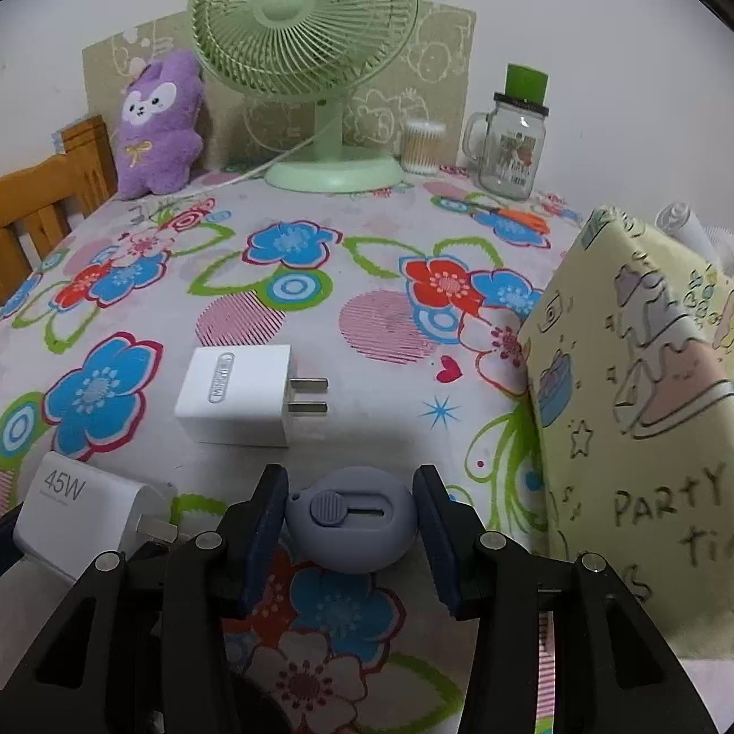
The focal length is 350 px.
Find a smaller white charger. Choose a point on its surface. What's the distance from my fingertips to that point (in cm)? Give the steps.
Where the fingertips would meet: at (353, 482), depth ≈ 12.9 cm
Smaller white charger: at (234, 395), depth ≈ 13.1 cm
Ahead = object depth - fingertip depth = 13.1 - 12.9 = 0.2 cm
Right of the fingertips ≈ -4.6 cm
Down from the fingertips ≈ -3.3 cm
Straight-line distance = √(ahead² + right² + down²) = √(0.2² + (-4.6)² + (-3.3)²) = 5.7 cm
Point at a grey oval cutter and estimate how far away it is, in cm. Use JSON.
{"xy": [353, 525], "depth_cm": 10.6}
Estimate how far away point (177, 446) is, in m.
0.14
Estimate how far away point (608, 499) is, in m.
0.08
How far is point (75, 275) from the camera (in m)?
0.24
